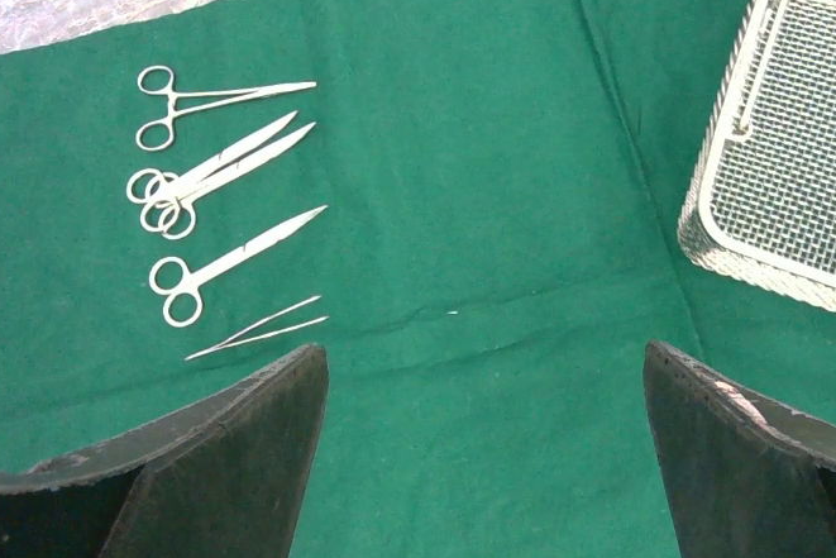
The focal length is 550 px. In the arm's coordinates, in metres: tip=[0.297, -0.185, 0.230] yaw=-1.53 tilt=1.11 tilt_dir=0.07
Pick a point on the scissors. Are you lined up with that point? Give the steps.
Scissors: pixel (256, 91)
Where the gripper would land if lowered straight down: (507, 390)
Gap right in the image ≈ -0.186 m
Gap up in the image ≈ 0.221 m
Image right, in the arm's axes = (cos(yaw), sin(yaw)) = (cos(-1.53), sin(-1.53)) = (0.041, -0.999)
Image up, in the arm's axes = (-sin(yaw), cos(yaw)) = (0.999, 0.041)
Move = gap right · image right + gap up · image up = -0.186 · (0.041, -0.999) + 0.221 · (0.999, 0.041) = (0.213, 0.195) m
Target = tip + move = (0.297, -0.185) + (0.213, 0.195) = (0.510, 0.010) m
Length of the move = √(0.213² + 0.195²) = 0.289 m
Lined up (within 0.02 m)? 0.289 ≥ 0.02, so no
